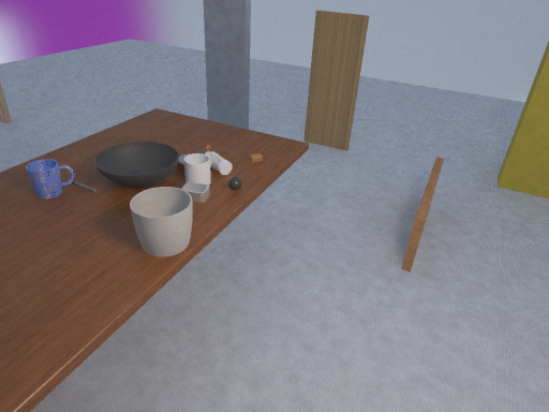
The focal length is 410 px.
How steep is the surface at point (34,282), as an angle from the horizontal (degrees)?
0
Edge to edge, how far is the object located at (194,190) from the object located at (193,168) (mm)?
17
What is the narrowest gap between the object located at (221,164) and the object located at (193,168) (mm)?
11
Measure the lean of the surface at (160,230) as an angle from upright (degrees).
3
